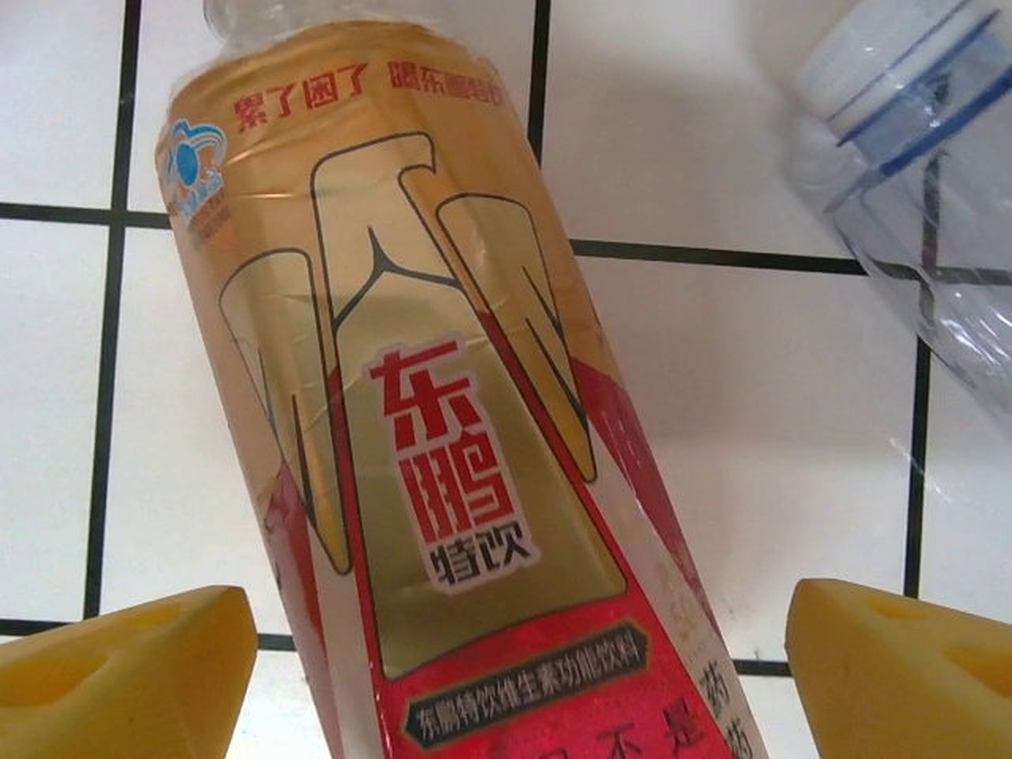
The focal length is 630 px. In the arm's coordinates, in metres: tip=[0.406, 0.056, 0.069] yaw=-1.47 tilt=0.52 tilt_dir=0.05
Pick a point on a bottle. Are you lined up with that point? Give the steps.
Bottle: at (465, 513)
Going straight down, the gripper lands at: (519, 616)
Offset right in the image ≈ -0.007 m
Offset up in the image ≈ 0.017 m
Image right, in the arm's axes = (cos(yaw), sin(yaw)) = (cos(-1.47), sin(-1.47)) = (0.101, -0.995)
Image up, in the arm's axes = (-sin(yaw), cos(yaw)) = (0.995, 0.101)
Move = offset right * image right + offset up * image up = -0.007 * (0.101, -0.995) + 0.017 * (0.995, 0.101) = (0.016, 0.009) m
Goal = tip + move = (0.406, 0.056) + (0.016, 0.009) = (0.422, 0.065) m
Distance to move = sqrt(0.016^2 + 0.009^2) = 0.018 m
Lined up (within 0.02 m)? 0.018 < 0.02, so yes
